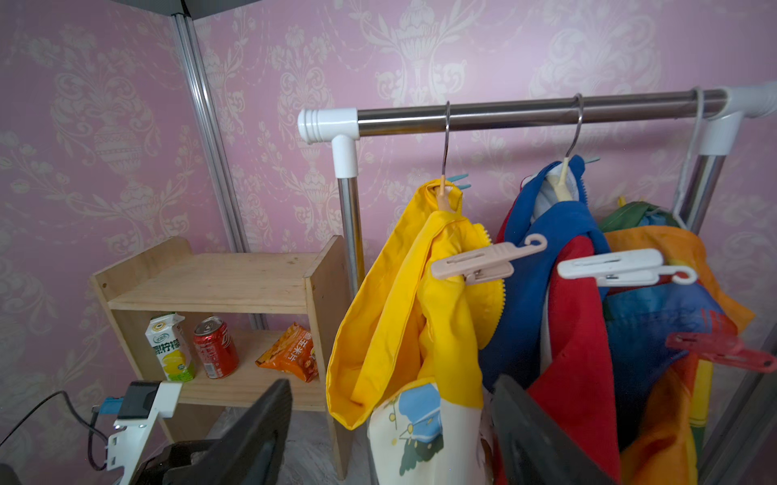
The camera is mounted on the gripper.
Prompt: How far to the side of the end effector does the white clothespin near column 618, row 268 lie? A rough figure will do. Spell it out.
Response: Six inches right.

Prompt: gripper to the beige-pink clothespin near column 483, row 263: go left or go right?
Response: Right.

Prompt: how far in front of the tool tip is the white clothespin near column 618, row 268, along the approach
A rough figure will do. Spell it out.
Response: Four inches.

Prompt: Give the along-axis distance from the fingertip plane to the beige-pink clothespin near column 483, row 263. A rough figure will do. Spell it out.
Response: Four inches.

